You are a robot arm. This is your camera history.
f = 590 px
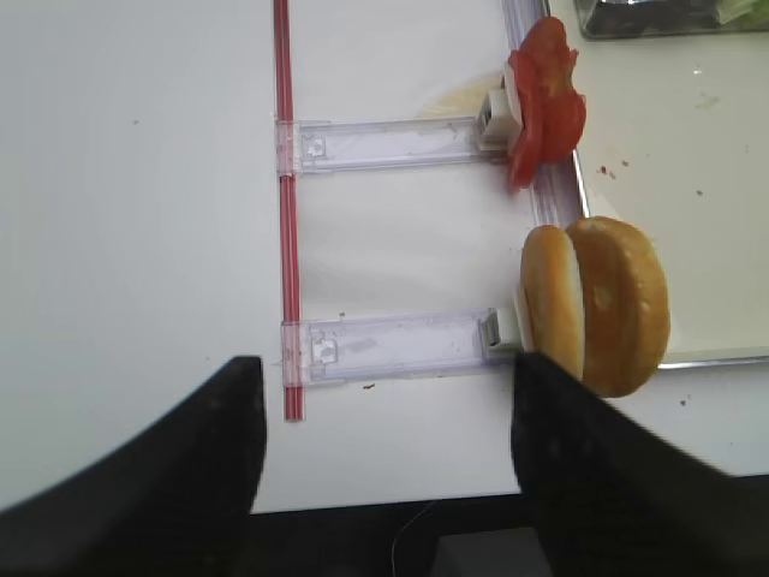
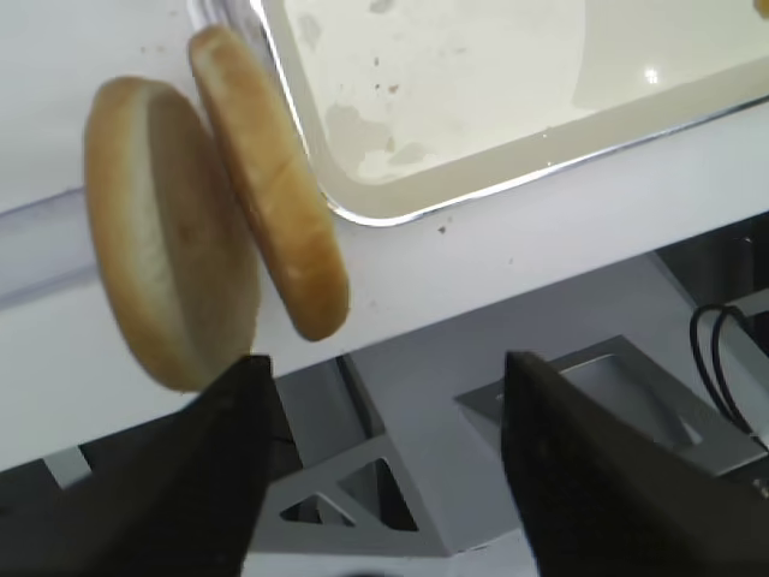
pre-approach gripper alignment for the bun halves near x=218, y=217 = 5.3 centimetres left, 1.5 centimetres up
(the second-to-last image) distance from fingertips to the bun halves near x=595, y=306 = 21.2 centimetres
